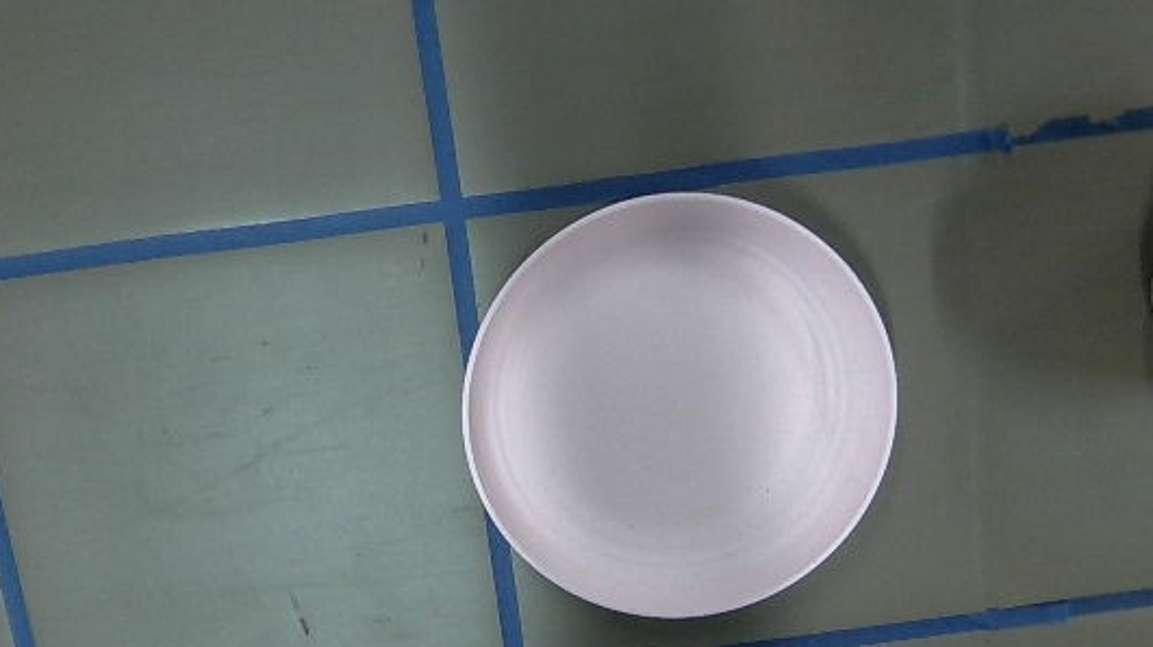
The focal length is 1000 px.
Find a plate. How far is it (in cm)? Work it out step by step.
Location: (682, 407)
Edge pixels: (463, 406), (895, 406)
Size in pixels = 895 - 463 = 432 px
True size ≈ 20.0 cm
Depth = focal length × true size / size in pixels = 1000 × 20.0 / 432 = 46.3 cm
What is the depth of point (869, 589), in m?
0.51
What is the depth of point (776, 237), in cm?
45.4
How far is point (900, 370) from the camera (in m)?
0.49
